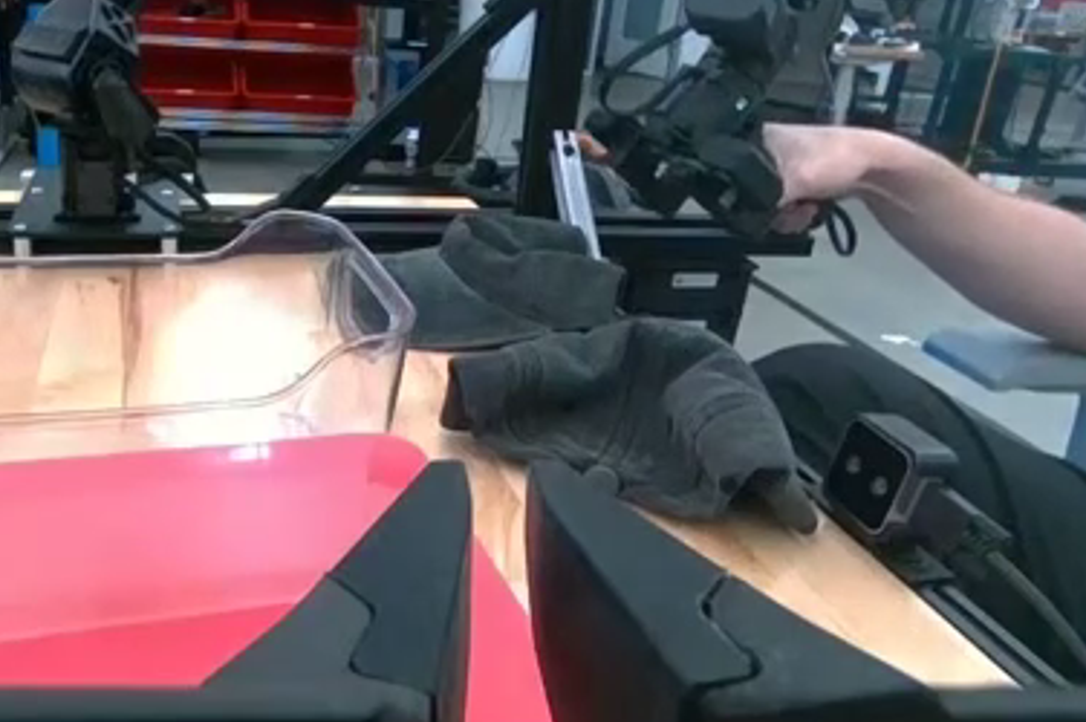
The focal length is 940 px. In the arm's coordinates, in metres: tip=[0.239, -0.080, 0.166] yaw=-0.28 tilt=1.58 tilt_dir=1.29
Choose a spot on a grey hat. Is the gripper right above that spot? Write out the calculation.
Grey hat: at (633, 399)
Where the gripper would land: below the image
Gap right in the image ≈ 0.115 m
Gap up in the image ≈ 0.353 m
Image right, in the arm's axes = (cos(yaw), sin(yaw)) = (cos(-0.28), sin(-0.28)) = (0.961, -0.276)
Image up, in the arm's axes = (-sin(yaw), cos(yaw)) = (0.276, 0.961)
Move = gap right * image right + gap up * image up = 0.115 * (0.961, -0.276) + 0.353 * (0.276, 0.961) = (0.208, 0.307) m
New position = tip + move = (0.239, -0.080) + (0.208, 0.307) = (0.447, 0.227) m
Distance to move = sqrt(0.208^2 + 0.307^2) = 0.371 m
Lined up (within 0.02 m)? 0.371 >= 0.02, so no
